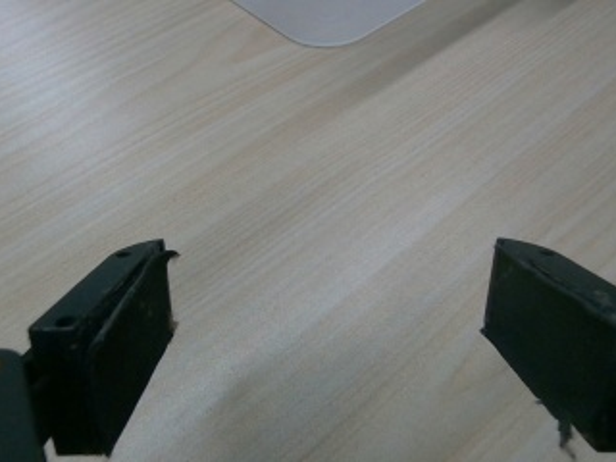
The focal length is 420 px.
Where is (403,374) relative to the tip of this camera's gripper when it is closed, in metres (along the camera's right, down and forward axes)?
(0.023, 0.037, 0.018)

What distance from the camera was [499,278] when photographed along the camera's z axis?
0.303 feet

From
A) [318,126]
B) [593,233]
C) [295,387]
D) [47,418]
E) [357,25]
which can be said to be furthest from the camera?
[357,25]

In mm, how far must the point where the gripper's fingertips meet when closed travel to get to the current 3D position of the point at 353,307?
36

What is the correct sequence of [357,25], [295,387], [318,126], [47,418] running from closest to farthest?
[47,418] → [295,387] → [318,126] → [357,25]

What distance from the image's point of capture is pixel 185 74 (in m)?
0.209

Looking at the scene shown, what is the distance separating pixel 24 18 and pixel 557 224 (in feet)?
0.984

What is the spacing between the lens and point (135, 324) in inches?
3.05

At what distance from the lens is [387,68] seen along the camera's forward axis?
0.207 metres

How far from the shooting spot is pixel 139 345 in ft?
0.261

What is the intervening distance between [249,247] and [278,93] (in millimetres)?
85

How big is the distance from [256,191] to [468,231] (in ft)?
0.273

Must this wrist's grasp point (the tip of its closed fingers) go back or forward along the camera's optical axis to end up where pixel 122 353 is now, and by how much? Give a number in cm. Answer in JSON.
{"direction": "back", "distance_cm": 4.1}

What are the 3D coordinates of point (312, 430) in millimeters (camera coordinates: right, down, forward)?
(1, 59, 124)

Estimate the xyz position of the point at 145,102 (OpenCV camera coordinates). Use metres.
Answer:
(-0.079, -0.062, 0.200)

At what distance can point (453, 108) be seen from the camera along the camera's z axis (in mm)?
191

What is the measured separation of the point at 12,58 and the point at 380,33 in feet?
0.653

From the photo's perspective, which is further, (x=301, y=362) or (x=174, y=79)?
(x=174, y=79)

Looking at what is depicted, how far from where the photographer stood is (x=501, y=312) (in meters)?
0.092

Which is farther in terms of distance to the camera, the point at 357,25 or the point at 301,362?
the point at 357,25

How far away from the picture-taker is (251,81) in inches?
8.07

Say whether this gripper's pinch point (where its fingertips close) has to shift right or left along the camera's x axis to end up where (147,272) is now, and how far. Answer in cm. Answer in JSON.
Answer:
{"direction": "left", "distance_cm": 3.9}

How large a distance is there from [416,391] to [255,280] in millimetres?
65

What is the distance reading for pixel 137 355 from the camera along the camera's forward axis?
78 millimetres

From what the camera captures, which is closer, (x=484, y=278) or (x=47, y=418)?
(x=47, y=418)

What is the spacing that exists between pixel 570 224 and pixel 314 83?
4.94 inches

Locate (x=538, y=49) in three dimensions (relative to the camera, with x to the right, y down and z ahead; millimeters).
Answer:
(115, -91, 211)
